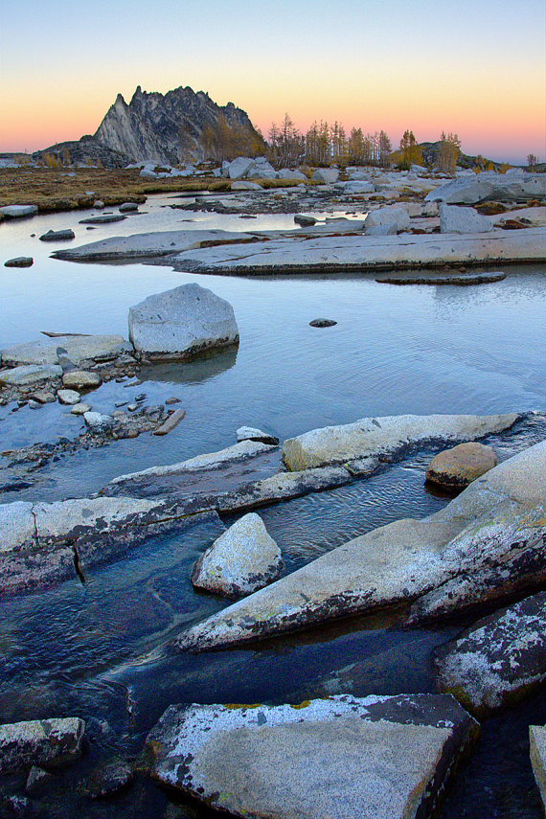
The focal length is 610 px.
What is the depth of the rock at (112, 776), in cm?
326.6
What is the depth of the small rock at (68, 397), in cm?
923.4
